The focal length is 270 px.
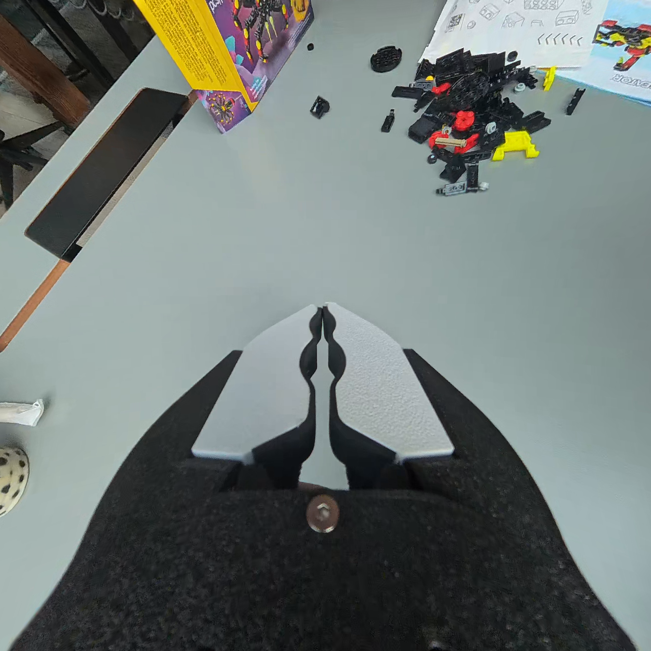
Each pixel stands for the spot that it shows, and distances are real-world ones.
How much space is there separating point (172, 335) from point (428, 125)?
293 mm

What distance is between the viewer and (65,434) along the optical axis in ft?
0.787

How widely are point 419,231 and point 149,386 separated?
0.262 metres

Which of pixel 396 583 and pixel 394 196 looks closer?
pixel 396 583

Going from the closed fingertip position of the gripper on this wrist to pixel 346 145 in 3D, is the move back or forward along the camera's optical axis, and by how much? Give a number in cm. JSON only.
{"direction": "forward", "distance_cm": 12.3}

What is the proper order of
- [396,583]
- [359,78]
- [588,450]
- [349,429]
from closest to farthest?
1. [396,583]
2. [349,429]
3. [588,450]
4. [359,78]

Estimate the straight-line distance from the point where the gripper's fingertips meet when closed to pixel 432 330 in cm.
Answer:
9.4

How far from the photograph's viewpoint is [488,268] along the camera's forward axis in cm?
19.9

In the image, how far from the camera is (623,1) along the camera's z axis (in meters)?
0.240

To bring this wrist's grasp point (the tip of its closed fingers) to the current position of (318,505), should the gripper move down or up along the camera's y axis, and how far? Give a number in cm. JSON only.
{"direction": "down", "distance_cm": 4.3}

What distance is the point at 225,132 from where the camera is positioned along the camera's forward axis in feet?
1.027

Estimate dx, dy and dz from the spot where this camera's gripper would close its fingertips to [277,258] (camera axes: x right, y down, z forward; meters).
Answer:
(-0.043, -0.050, 0.102)

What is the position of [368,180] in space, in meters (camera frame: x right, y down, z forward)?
(0.039, -0.131, 0.247)

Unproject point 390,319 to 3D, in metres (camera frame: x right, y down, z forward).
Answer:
(0.049, -0.004, 0.205)

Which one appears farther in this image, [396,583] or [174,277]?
[174,277]

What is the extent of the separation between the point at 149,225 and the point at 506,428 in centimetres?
37.0

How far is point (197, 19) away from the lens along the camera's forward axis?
237mm

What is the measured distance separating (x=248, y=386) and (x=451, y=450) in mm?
56

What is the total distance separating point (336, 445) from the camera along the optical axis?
0.076 meters

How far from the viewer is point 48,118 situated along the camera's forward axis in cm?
188.4

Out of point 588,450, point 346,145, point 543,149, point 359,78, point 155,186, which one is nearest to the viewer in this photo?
point 588,450

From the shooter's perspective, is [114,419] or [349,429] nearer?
[349,429]

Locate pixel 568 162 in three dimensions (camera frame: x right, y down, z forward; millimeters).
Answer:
(185, -124, 208)

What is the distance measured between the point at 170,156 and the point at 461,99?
313 mm

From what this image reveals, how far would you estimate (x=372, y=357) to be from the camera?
0.300 feet

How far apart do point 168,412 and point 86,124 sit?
0.534 m

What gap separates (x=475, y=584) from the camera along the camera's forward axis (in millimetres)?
41
